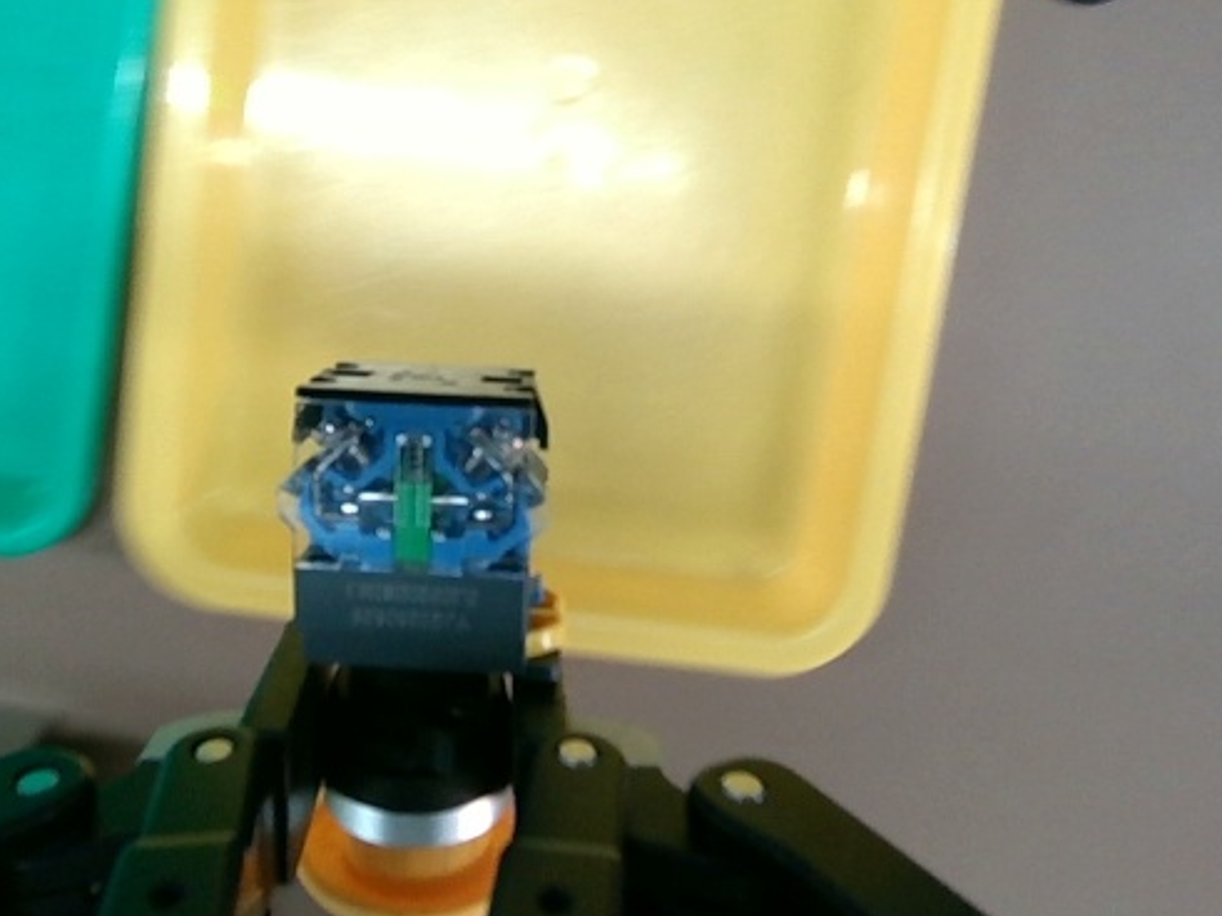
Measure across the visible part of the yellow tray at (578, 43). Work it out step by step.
True span ≈ 26.7 cm
Opposite edges: (152, 123), (959, 209)
Apparent span = √((959 − 152)² + (209 − 123)²) = 812 px
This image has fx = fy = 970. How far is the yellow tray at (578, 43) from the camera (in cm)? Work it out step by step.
Distance = focal length × true span / apparent span = 970 × 26.7 / 812 = 31.9 cm
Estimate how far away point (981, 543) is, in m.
0.362
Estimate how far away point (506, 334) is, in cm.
34.8
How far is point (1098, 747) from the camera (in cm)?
37.3
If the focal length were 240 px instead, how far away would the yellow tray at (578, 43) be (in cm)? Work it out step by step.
Distance = focal length × true span / apparent span = 240 × 26.7 / 812 = 7.9 cm
